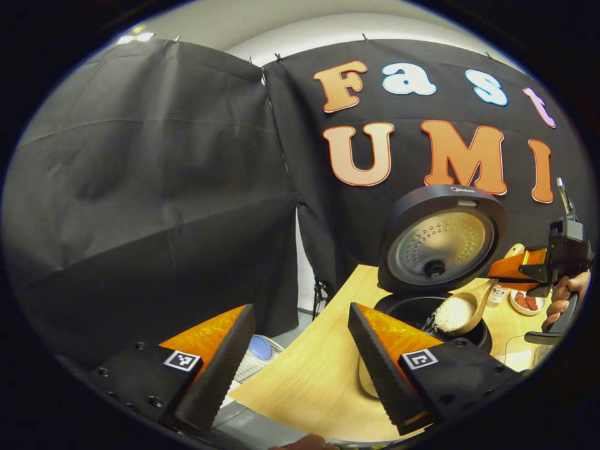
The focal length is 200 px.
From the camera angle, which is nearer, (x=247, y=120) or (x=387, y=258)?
(x=387, y=258)

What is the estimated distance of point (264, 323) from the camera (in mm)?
1100

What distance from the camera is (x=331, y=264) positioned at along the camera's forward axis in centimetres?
116.4

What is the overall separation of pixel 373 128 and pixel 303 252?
875 millimetres

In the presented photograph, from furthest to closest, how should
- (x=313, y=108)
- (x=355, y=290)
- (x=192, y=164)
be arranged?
(x=313, y=108)
(x=355, y=290)
(x=192, y=164)

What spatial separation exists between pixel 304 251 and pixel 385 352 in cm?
113.5

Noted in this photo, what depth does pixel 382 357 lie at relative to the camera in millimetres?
70

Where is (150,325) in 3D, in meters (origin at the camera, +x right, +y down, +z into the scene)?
(-0.461, 0.350, 0.409)

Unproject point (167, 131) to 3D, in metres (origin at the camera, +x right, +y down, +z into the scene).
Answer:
(-0.439, -0.358, 0.490)

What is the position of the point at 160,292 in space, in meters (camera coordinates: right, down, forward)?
(-0.417, 0.228, 0.460)

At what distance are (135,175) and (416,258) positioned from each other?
28.36 inches

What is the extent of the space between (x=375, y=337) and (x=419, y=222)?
0.22 meters

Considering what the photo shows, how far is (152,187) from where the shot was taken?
458 millimetres

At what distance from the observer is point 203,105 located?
606mm

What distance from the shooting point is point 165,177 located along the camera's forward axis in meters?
0.50

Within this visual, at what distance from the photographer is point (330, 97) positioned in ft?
2.62

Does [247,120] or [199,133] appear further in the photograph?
[247,120]

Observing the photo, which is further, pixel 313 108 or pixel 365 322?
pixel 313 108

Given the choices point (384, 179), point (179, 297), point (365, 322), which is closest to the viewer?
point (365, 322)

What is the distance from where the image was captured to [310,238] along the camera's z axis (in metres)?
1.15

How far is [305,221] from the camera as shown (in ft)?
3.70

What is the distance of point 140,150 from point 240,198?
446mm

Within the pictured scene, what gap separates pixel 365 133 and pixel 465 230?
2.326ft
